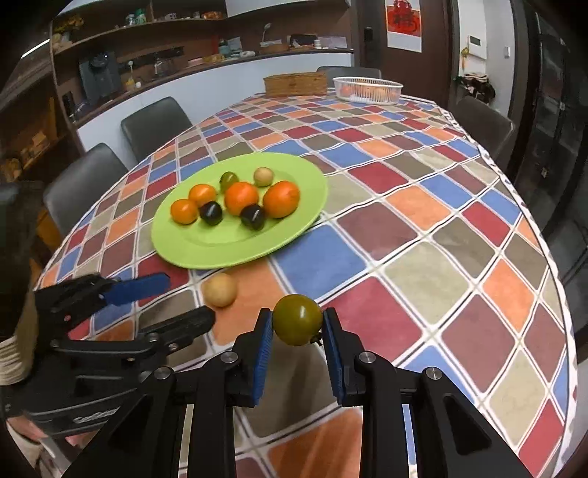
- How far should the jaws open to grab the green tomato?
- 0.026 metres
- Give the 3D distance separating the green tomato located at (298,319) and the big table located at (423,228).
- 0.182 metres
